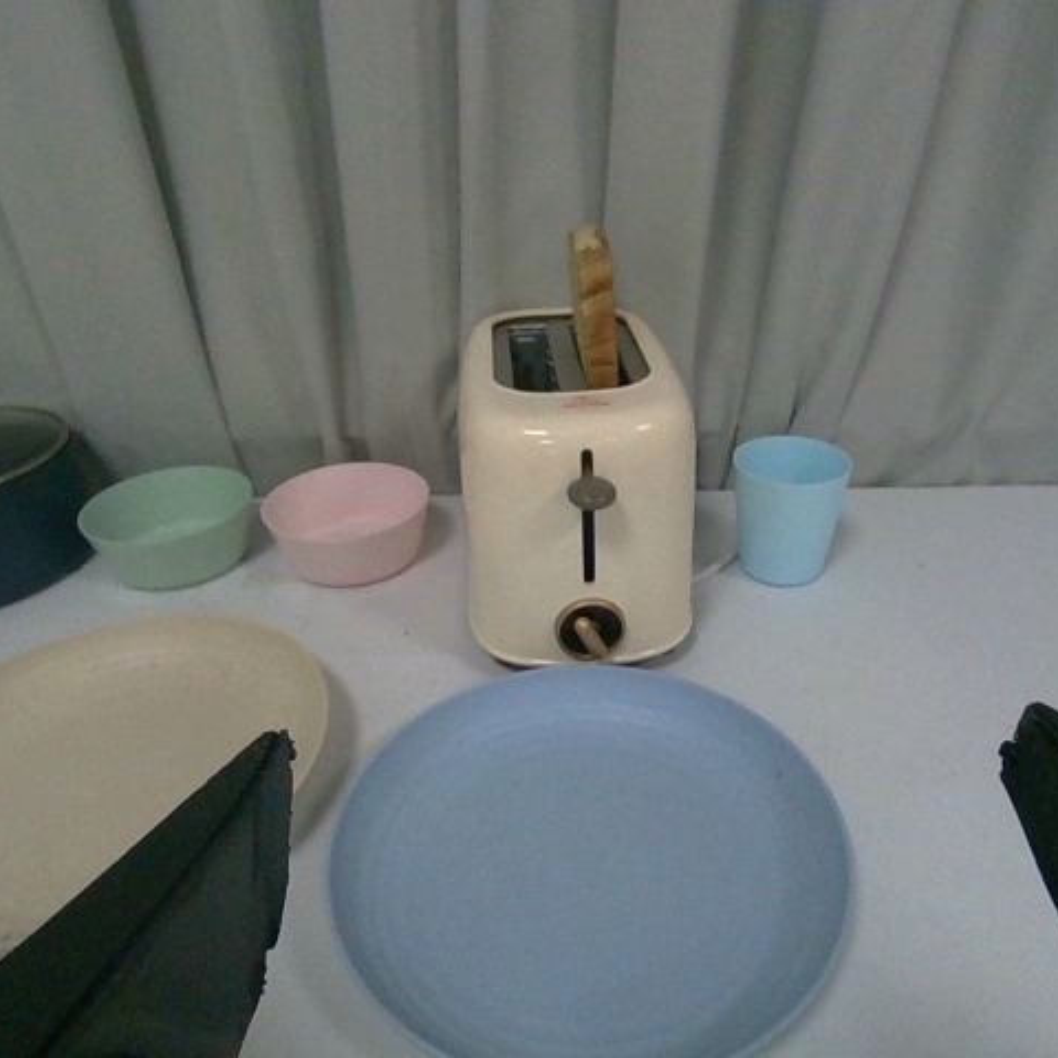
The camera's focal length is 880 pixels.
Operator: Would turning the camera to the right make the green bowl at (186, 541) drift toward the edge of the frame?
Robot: Yes.
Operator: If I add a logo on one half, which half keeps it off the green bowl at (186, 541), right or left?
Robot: Right.
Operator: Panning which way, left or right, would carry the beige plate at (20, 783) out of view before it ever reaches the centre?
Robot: Right.
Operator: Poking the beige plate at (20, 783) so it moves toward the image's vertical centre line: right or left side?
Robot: Left.
